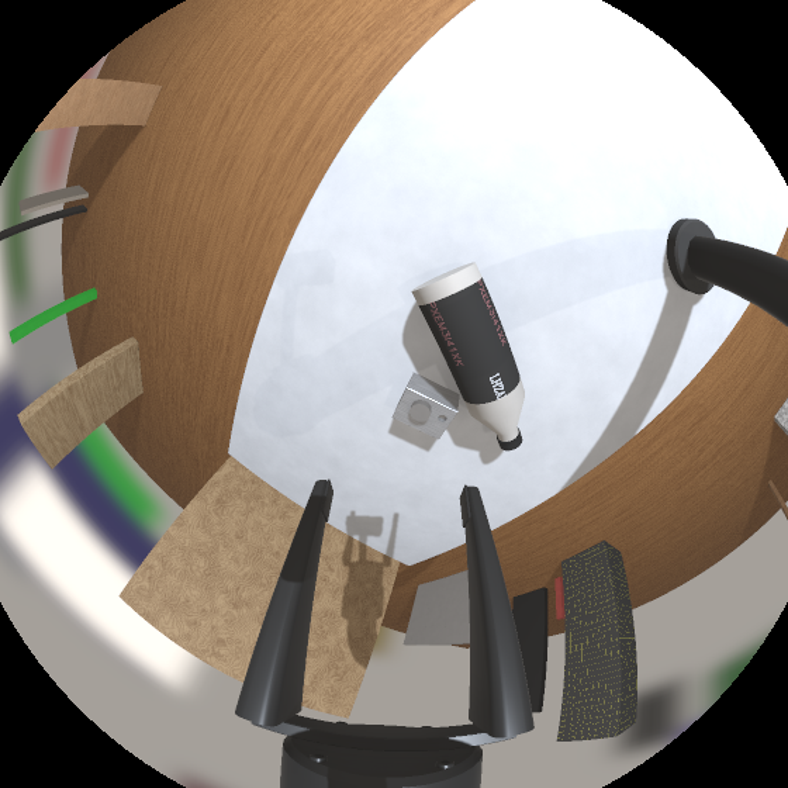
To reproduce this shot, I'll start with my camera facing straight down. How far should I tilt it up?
34 degrees
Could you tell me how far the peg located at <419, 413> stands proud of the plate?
0.01 m
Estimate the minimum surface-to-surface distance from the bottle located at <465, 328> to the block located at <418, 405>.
0.01 m
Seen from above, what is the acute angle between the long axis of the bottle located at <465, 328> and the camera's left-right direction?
61 degrees
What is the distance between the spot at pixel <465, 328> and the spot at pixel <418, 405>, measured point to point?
0.11 m
